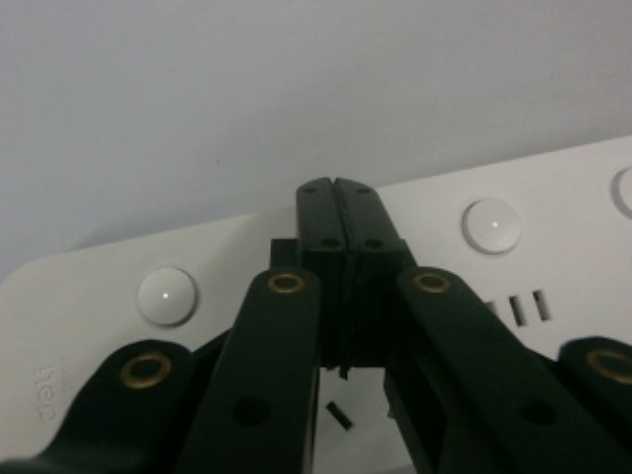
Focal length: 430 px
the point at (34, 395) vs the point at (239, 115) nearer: The point at (34, 395)
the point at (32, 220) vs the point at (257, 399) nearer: The point at (257, 399)
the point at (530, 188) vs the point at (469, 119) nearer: The point at (530, 188)
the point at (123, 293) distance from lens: 10.4cm
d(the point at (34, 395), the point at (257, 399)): 7.9cm
